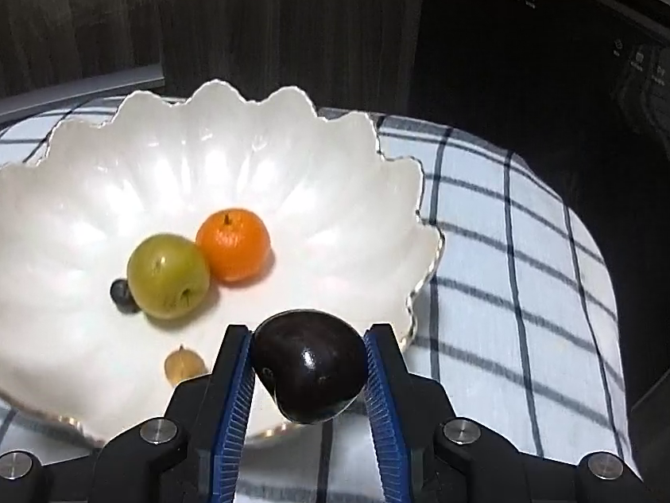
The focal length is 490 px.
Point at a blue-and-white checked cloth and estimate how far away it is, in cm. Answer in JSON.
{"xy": [519, 325], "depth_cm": 27.9}
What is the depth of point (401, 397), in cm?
8.6
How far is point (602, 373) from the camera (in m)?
0.25
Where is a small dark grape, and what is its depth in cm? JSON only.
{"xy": [121, 296], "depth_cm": 27.6}
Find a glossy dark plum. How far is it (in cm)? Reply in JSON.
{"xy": [307, 356], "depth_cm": 10.6}
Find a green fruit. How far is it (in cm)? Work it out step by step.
Position in the image: (170, 278)
Edge pixels: (148, 237), (186, 313)
Size in pixels = √((186 - 148)² + (313 - 237)²) = 85 px
Actual size ≈ 4.8 cm
Depth = focal length × actual size / size in pixels = 490 × 4.8 / 85 = 27.7 cm
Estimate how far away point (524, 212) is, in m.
0.36
